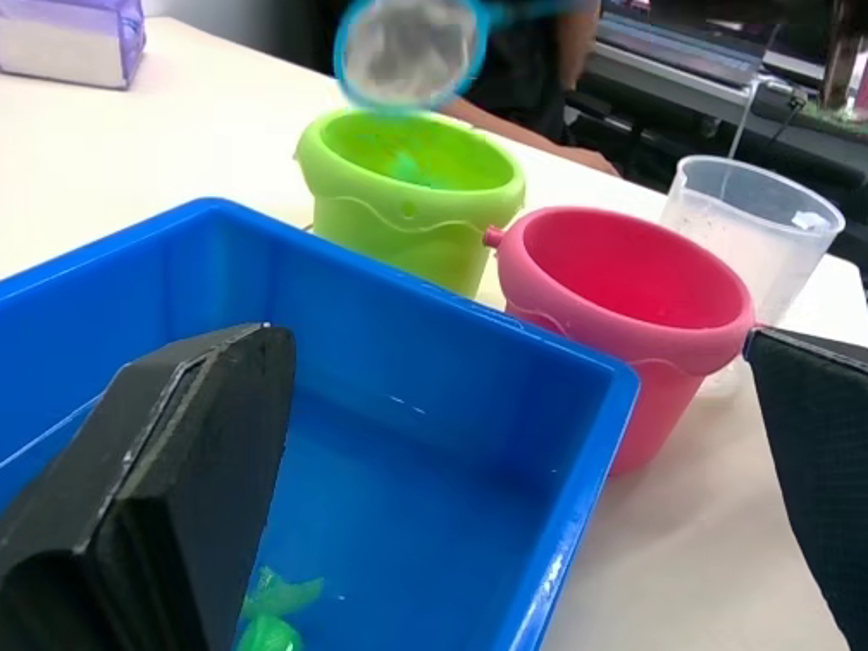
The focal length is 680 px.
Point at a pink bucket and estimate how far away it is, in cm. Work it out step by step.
Pixel: (610, 279)
Edge pixels: (565, 206), (691, 398)
Size in the image = sqrt((691 - 565)^2 + (398 - 206)^2) = 230 px
Physical size: about 10.7 cm
Depth = focal length * physical size / size in the image = 680 * 10.7 / 230 = 31.6 cm
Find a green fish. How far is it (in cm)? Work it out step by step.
Pixel: (269, 648)
Edge pixels: (249, 624), (302, 643)
Size in the image = sqrt((302 - 249)^2 + (643 - 624)^2) = 56 px
Physical size: about 1.6 cm
Depth = focal length * physical size / size in the image = 680 * 1.6 / 56 = 19.4 cm
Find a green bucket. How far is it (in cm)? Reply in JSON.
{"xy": [410, 188], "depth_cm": 28.5}
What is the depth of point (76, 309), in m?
0.225
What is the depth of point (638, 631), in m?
0.248
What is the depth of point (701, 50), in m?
1.088
